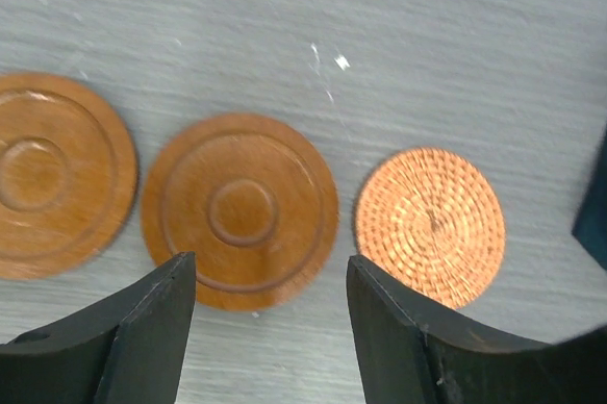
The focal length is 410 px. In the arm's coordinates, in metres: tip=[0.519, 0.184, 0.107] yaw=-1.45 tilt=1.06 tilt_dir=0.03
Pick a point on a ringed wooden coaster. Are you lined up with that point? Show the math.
Ringed wooden coaster: at (241, 191)
Spot straight below the gripper: (249, 270)
Offset right in the picture ≈ -0.006 m
Offset up in the picture ≈ 0.044 m
Picture right, in the arm's axes = (cos(yaw), sin(yaw)) = (cos(-1.45), sin(-1.45)) = (0.121, -0.993)
Picture up, in the arm's axes = (-sin(yaw), cos(yaw)) = (0.993, 0.121)
Move = offset right × picture right + offset up × picture up = -0.006 × (0.121, -0.993) + 0.044 × (0.993, 0.121) = (0.043, 0.011) m
Target = tip + move = (0.519, 0.184) + (0.043, 0.011) = (0.562, 0.195) m
Length of the move = √(0.043² + 0.011²) = 0.044 m
Lined up (within 0.02 m)? 0.044 ≥ 0.02, so no
